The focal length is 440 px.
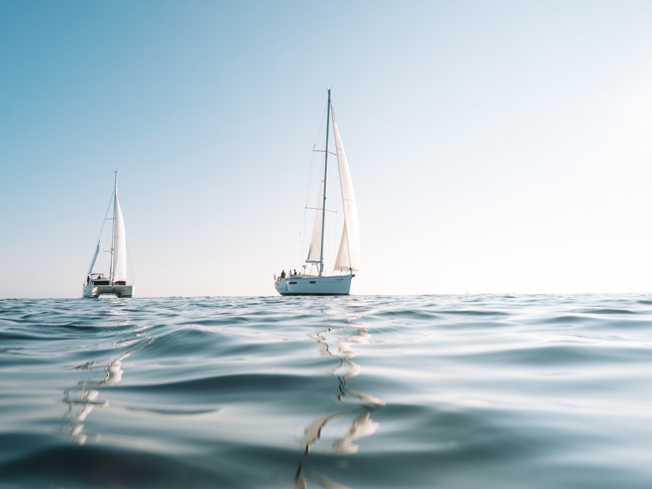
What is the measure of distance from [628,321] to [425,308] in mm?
4772

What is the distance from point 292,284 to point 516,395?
36.2 metres

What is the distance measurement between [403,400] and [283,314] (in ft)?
25.2

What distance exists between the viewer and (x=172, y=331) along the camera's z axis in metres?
6.12

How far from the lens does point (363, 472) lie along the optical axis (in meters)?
1.41

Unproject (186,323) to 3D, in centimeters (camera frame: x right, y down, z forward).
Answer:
(-233, 132, 734)

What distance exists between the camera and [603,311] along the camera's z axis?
9386 mm

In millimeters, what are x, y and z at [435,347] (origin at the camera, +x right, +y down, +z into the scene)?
(1156, 1087, 4629)

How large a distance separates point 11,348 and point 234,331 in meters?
2.58

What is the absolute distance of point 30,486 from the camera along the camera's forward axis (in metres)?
1.29

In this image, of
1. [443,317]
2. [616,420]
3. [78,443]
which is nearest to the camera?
[78,443]

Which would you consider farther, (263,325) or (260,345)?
(263,325)

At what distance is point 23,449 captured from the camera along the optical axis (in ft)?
5.22

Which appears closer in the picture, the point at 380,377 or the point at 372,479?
the point at 372,479

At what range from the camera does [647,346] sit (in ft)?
14.3

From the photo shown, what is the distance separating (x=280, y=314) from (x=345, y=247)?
27914mm

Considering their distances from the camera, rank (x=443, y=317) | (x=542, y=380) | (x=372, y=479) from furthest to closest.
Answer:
1. (x=443, y=317)
2. (x=542, y=380)
3. (x=372, y=479)

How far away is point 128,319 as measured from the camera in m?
9.08

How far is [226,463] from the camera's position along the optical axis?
1.52 metres

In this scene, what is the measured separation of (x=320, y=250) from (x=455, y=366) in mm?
35612

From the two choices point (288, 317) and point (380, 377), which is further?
point (288, 317)

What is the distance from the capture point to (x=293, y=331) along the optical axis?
6255mm

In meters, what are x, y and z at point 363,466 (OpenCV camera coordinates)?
(0.12, 0.74, 1.46)
